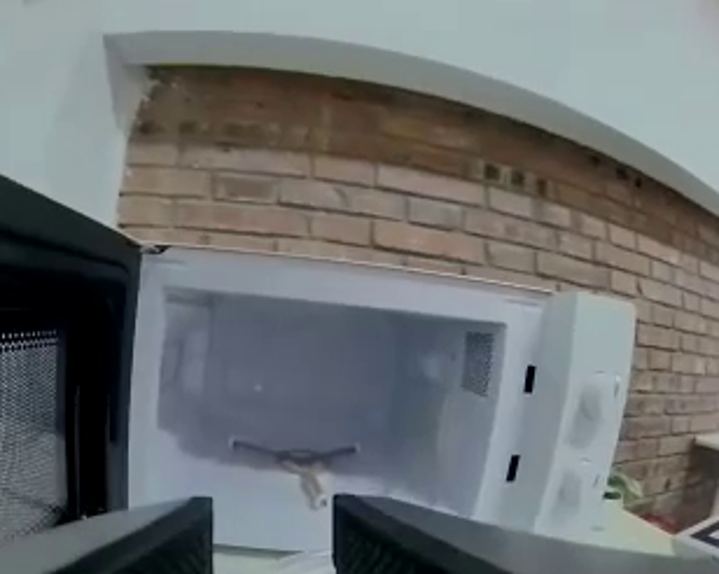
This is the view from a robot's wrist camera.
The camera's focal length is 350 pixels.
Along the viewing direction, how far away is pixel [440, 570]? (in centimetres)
Around 6.2 cm.

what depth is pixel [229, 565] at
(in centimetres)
Estimated at 21.8 cm.

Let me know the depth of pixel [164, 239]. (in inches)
22.0 in from the camera.

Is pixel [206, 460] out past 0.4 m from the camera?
No

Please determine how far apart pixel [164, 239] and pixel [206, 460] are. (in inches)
Roughly 16.4 in in a straight line.

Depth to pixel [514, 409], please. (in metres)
I'd say 0.289 m.

